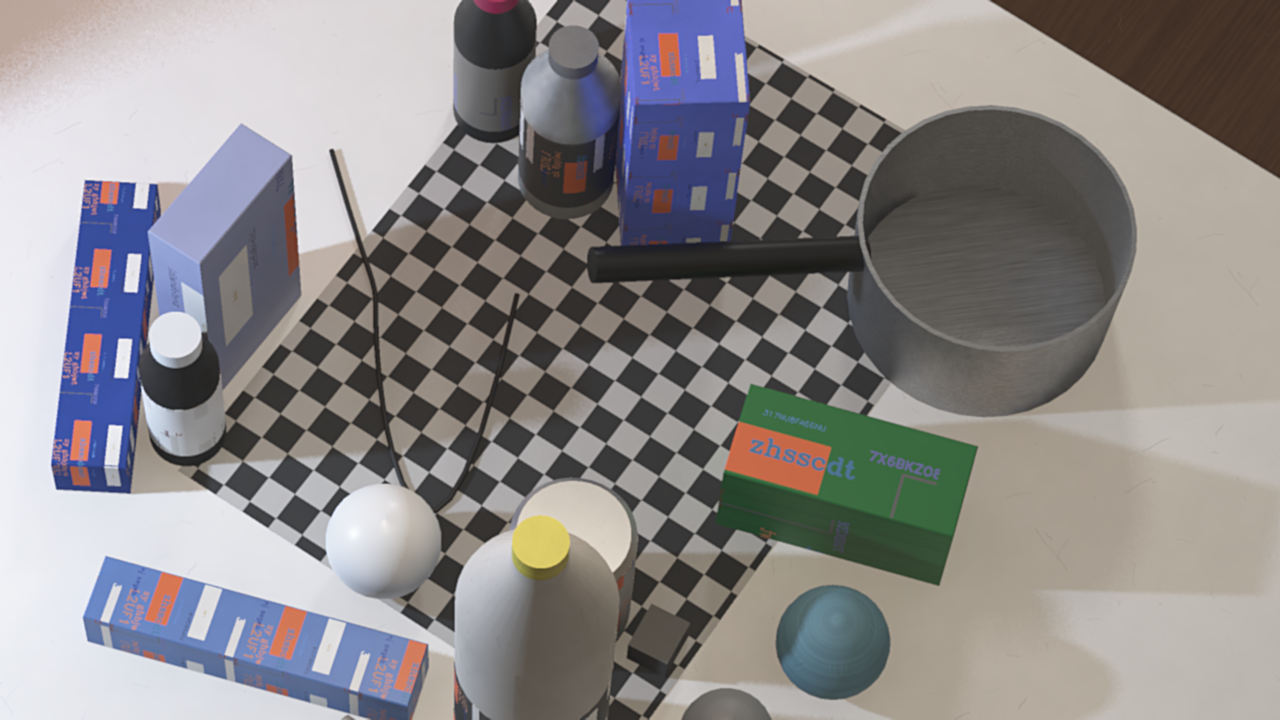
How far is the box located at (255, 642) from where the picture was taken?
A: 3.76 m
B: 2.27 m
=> B
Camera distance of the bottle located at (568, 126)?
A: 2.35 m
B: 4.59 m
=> A
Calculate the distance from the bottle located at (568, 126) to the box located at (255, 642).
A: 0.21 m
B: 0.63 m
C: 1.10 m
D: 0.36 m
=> D
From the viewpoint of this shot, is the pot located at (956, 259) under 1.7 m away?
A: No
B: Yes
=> A
